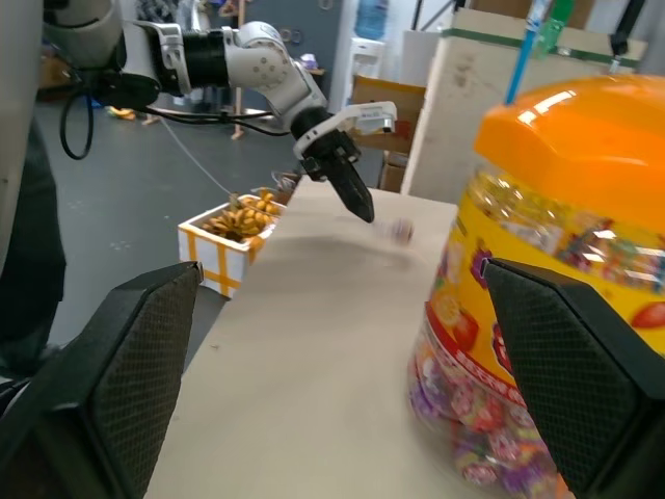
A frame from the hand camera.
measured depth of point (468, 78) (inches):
37
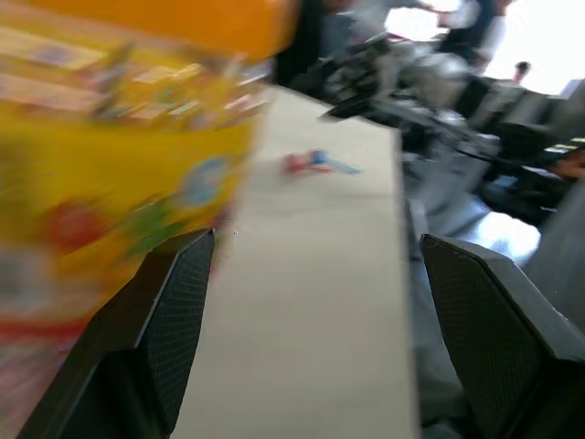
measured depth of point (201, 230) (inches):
4
